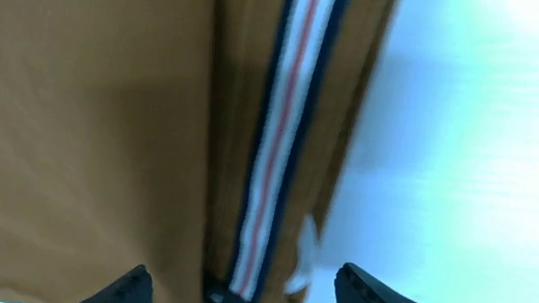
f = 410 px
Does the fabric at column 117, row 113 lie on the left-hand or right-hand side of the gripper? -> left
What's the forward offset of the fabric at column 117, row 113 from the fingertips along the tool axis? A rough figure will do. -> 4 cm
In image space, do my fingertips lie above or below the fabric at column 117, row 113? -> below
